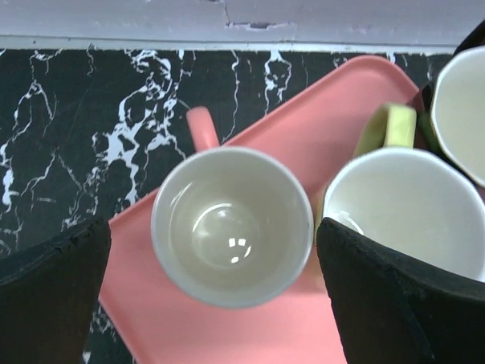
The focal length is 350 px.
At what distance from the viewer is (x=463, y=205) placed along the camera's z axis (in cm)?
17.9

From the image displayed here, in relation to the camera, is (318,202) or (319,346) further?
(319,346)

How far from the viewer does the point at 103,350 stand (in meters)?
0.251

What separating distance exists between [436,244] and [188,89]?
218 mm

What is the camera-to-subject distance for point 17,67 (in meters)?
0.293

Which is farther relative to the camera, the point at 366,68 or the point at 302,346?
the point at 366,68

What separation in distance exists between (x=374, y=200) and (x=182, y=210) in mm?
107

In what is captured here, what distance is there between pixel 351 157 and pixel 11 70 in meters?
0.305

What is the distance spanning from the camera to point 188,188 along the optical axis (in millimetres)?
195

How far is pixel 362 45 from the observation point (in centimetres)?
32.2

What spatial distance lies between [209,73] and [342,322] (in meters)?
0.241

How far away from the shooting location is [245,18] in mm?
306

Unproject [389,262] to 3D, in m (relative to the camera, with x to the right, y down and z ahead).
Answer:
(0.040, 0.022, 0.097)

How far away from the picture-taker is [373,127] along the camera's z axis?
227mm

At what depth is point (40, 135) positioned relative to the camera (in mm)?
282

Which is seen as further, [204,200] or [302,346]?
[302,346]

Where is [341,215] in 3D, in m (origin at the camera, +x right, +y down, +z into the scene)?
(0.053, 0.018, 0.192)

